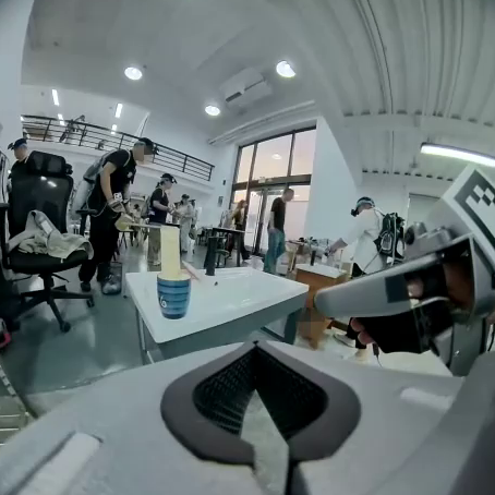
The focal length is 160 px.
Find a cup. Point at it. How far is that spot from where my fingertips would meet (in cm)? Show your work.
Where the fingertips would meet: pixel (269, 336), depth ≈ 11.0 cm
Cup: pixel (171, 291), depth ≈ 31.8 cm
Forward = object depth - fingertip depth = 31.8 - 11.0 = 20.8 cm
Right of the fingertips ≈ -18.9 cm
Down from the fingertips ≈ 1.0 cm
Total distance = √(forward² + right² + down²) = √(20.8² + (-18.9)² + 1.0²) = 28.1 cm
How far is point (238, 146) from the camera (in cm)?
575.0
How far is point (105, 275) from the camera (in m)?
1.14
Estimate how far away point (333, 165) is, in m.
3.57
